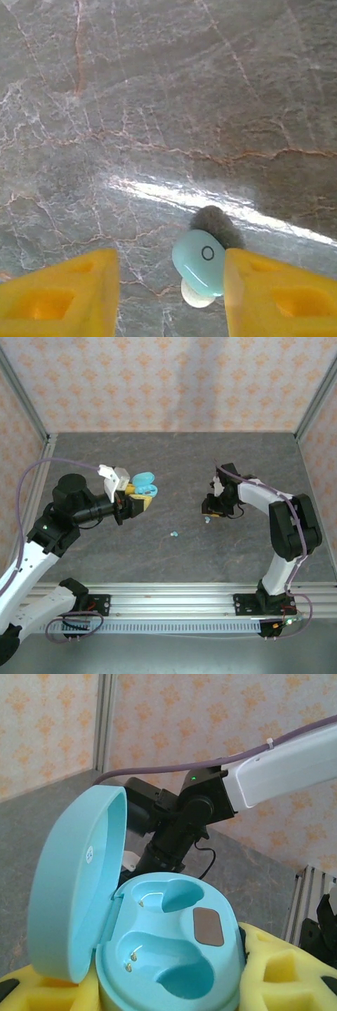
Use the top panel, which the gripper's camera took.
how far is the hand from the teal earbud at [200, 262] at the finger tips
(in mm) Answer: 18 millimetres
